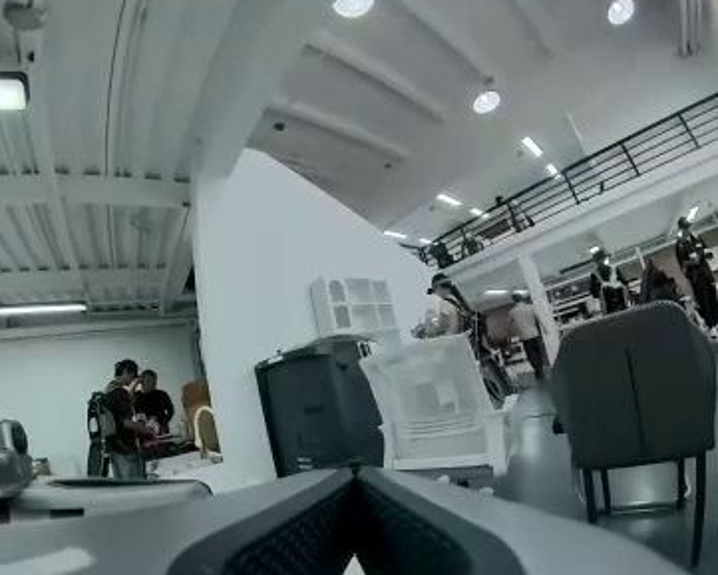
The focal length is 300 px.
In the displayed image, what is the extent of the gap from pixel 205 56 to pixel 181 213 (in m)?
1.28

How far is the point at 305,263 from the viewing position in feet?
10.74

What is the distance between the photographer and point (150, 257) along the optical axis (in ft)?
10.12

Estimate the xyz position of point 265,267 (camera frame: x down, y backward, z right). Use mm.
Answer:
(-202, -2856, -906)

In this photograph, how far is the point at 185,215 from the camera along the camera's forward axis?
223.4 centimetres

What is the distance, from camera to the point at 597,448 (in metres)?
0.58

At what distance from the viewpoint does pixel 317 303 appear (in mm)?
3168

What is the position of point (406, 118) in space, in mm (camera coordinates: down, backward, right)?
(-3589, -5988, 1001)

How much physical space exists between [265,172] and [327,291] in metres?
1.66

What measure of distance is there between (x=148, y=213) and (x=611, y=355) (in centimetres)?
321.0

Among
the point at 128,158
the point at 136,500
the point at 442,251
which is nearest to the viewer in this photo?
the point at 136,500

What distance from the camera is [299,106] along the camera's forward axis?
16.704 feet

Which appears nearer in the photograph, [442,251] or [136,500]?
[136,500]

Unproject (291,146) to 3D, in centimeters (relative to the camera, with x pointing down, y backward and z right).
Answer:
(-293.3, -592.0, -137.6)

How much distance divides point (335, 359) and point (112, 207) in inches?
93.59

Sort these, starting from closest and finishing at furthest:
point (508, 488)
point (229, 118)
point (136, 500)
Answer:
point (136, 500) < point (508, 488) < point (229, 118)

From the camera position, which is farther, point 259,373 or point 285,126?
point 285,126

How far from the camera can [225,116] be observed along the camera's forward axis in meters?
1.50

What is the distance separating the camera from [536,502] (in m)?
1.07

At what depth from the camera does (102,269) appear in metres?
2.99

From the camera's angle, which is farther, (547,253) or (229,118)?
(547,253)

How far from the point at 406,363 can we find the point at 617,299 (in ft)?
9.64

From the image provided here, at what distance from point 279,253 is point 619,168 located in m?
5.66
